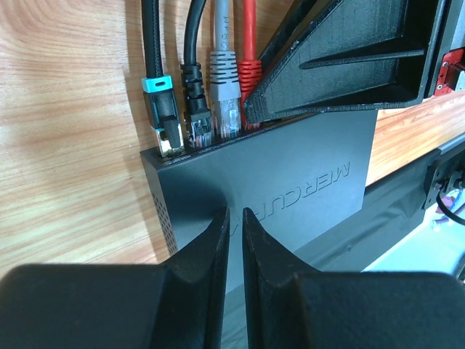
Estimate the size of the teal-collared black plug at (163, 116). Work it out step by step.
True size ≈ 3.3 cm
Edges: (155, 77), (171, 154)
Size in the image = √((171 − 155)² + (154 − 77)²) = 79 px
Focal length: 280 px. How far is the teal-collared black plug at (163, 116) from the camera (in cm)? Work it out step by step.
Depth = focal length × true size ÷ size in the image = 280 × 3.3 ÷ 79 = 11.7 cm
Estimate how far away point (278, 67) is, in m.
0.122
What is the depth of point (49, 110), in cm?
11.1
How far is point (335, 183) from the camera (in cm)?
19.9
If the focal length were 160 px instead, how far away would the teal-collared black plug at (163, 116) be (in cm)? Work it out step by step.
Depth = focal length × true size ÷ size in the image = 160 × 3.3 ÷ 79 = 6.7 cm
